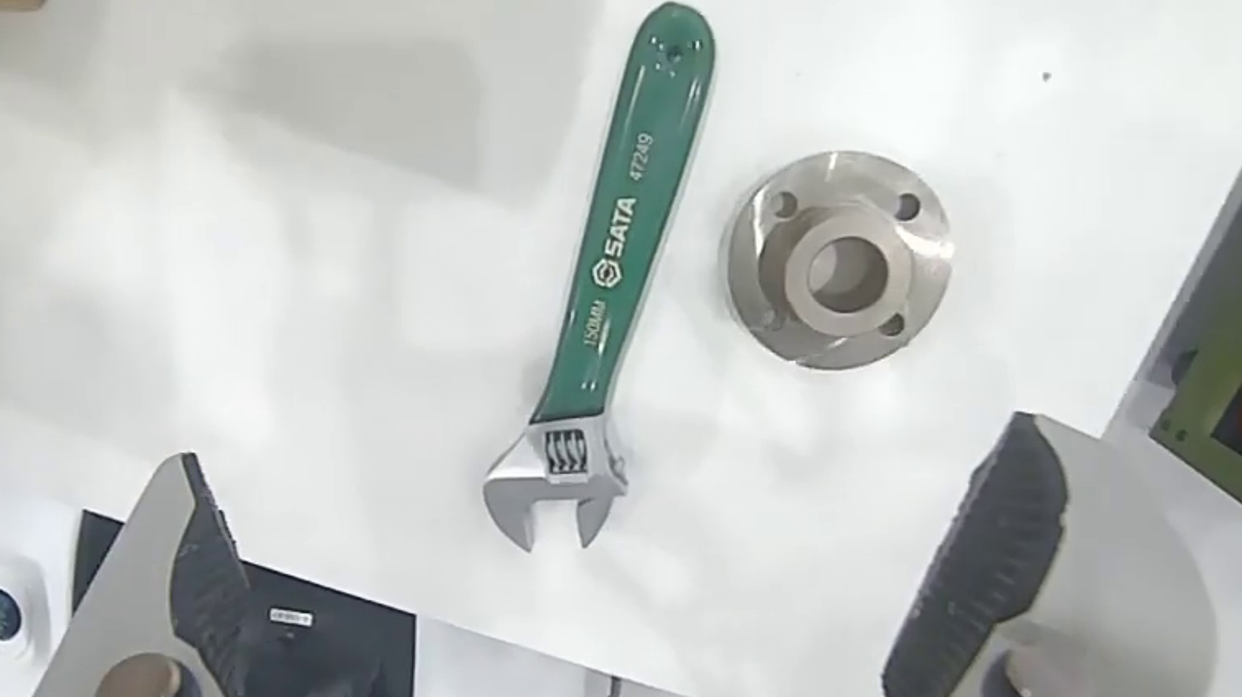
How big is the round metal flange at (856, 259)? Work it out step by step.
Actual size ≈ 5.6 cm
Edges: (727, 259), (950, 259)
Size in pixels = 950 - 727 = 223 px
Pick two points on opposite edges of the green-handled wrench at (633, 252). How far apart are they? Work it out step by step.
Actual size ≈ 13.3 cm
Edges: (550, 500), (708, 29)
Size in pixels = √((708 - 550)² + (500 - 29)²) = 497 px
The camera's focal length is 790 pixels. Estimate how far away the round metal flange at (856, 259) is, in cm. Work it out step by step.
Distance = focal length × actual size / size in pixels = 790 × 5.6 / 223 = 19.8 cm
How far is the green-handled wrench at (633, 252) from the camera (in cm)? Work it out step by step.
Distance = focal length × actual size / size in pixels = 790 × 13.3 / 497 = 21.1 cm
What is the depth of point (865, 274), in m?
0.19
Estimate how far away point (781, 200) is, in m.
0.20
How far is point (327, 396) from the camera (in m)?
0.25
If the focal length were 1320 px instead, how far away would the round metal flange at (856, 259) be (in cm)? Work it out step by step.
Distance = focal length × actual size / size in pixels = 1320 × 5.6 / 223 = 33.1 cm
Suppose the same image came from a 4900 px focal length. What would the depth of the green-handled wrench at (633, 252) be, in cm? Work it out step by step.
Distance = focal length × actual size / size in pixels = 4900 × 13.3 / 497 = 131.1 cm
